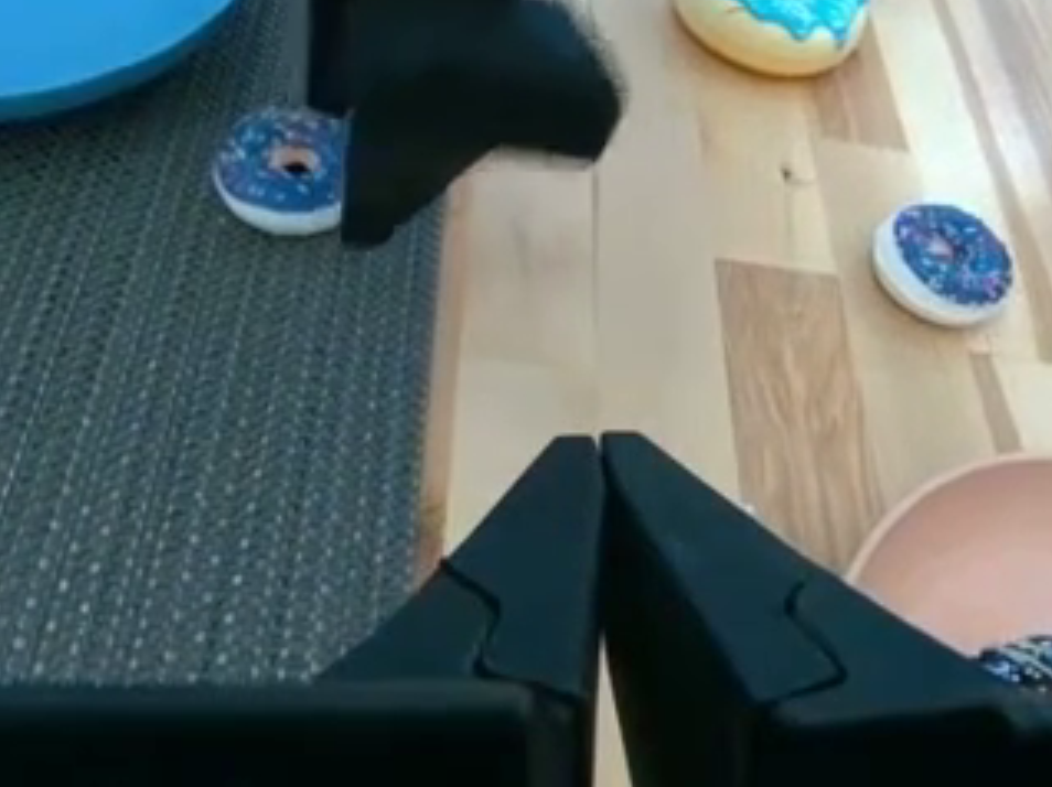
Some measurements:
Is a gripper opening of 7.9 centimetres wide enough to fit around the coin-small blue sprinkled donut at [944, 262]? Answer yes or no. yes
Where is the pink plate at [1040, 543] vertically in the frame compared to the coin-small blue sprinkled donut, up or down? down
